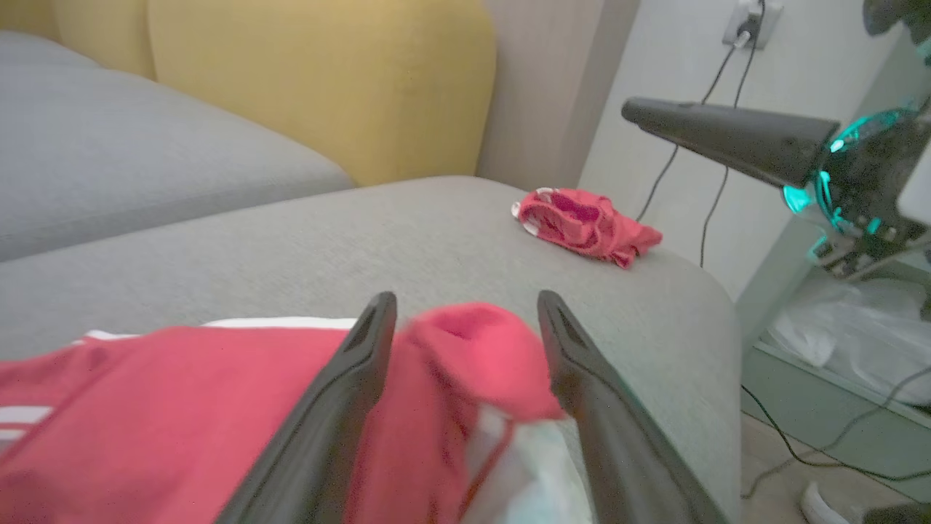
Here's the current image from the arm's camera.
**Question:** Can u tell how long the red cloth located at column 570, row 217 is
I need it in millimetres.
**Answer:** Around 170 mm

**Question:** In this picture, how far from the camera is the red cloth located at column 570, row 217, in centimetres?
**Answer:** Around 40.4 cm

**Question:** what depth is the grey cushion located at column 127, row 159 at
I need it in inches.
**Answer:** Around 18.4 in

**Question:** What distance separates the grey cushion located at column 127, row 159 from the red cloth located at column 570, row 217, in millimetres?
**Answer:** Around 597 mm

